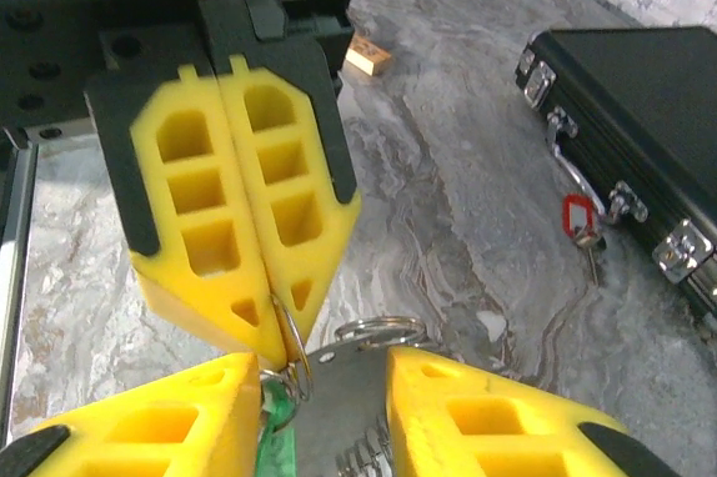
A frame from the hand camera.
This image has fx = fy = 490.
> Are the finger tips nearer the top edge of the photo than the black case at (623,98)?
No.
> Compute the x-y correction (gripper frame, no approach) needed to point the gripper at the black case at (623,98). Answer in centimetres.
Right 24.9 cm; down 2.9 cm.
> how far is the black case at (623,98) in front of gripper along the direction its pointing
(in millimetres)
Roughly 318 mm.
